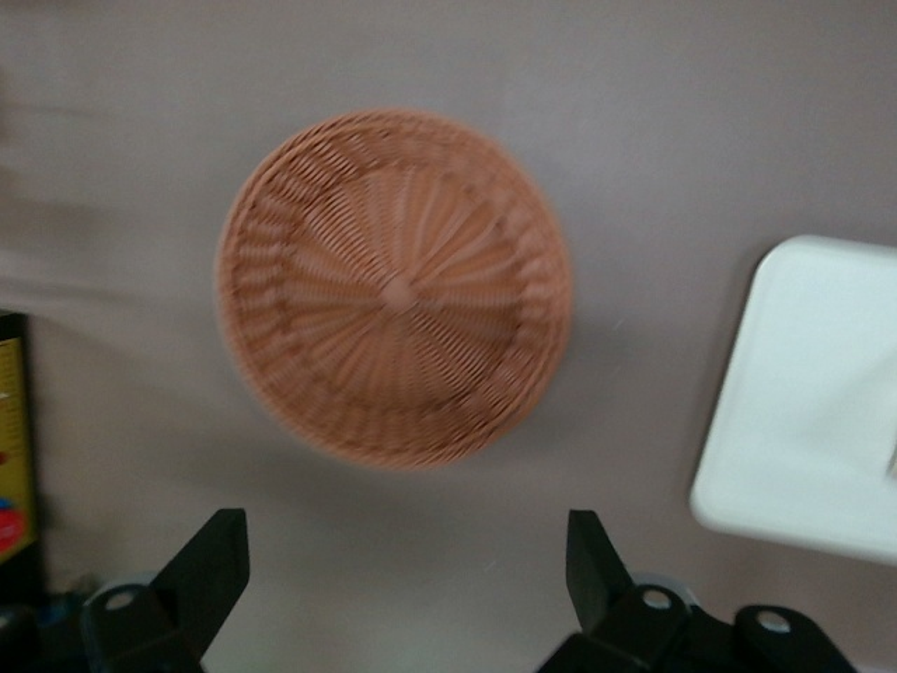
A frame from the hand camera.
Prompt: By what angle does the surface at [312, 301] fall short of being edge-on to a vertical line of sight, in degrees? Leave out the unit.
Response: 86

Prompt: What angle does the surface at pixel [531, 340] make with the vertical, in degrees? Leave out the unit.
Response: 39

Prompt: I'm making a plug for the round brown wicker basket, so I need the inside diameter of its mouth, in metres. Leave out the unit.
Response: 0.277

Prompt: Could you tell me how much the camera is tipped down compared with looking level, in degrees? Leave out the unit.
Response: 76

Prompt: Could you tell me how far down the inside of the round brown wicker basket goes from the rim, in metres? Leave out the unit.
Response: 0.047

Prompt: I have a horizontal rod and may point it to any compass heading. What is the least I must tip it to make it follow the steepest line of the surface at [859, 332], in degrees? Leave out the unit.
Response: 1

